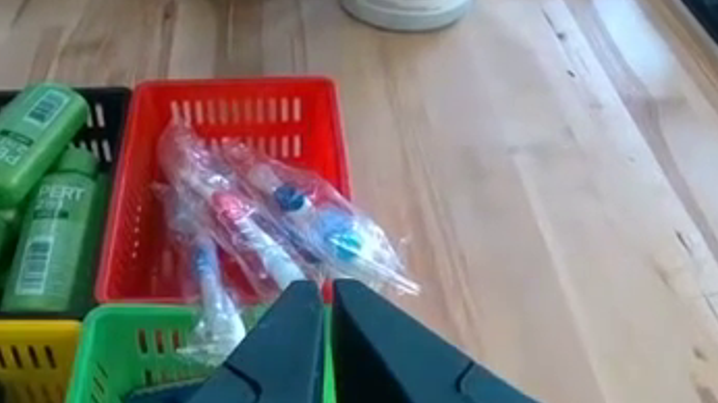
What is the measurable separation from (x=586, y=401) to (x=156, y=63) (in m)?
0.344

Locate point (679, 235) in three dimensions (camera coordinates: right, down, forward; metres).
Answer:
(0.174, 0.019, 0.394)

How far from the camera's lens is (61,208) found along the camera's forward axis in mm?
300

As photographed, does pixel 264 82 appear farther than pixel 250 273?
Yes

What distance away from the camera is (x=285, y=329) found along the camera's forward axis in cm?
8.3

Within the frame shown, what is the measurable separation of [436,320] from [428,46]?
9.34 inches

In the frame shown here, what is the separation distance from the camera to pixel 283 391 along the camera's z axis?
0.068 m

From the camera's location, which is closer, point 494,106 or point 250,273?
point 250,273

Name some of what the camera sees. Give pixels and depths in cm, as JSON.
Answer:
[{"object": "green basket", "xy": [121, 358], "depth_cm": 27.2}, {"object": "red basket", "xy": [225, 94], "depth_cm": 37.1}]

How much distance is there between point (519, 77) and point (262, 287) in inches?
11.52

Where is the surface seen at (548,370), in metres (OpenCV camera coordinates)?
(0.087, 0.079, 0.328)

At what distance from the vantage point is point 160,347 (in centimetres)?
27.5

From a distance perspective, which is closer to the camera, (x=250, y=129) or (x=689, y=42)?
(x=250, y=129)

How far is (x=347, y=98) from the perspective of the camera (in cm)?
45.5

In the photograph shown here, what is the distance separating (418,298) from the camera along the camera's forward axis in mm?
350

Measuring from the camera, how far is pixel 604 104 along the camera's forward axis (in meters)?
0.470

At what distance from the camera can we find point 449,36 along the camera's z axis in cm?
51.5

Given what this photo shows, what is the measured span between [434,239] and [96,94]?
205 mm
